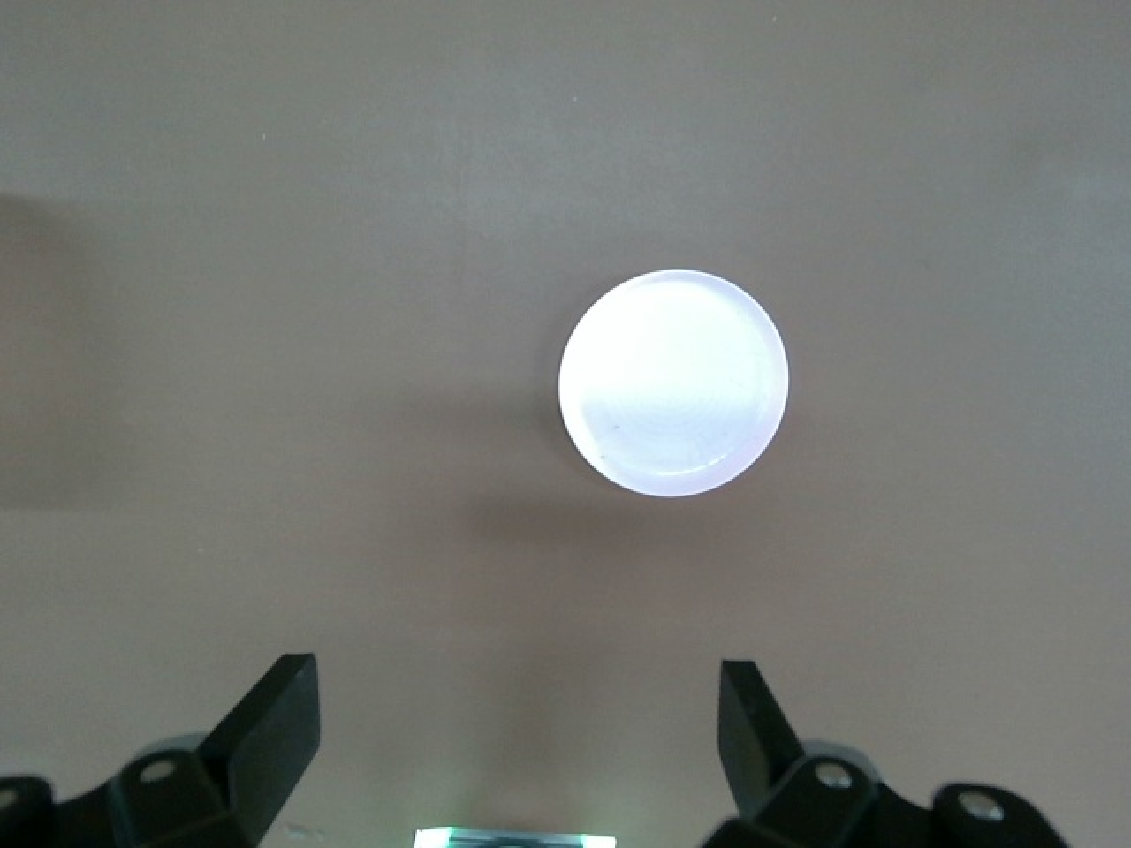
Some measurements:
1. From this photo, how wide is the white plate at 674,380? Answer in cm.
18.5
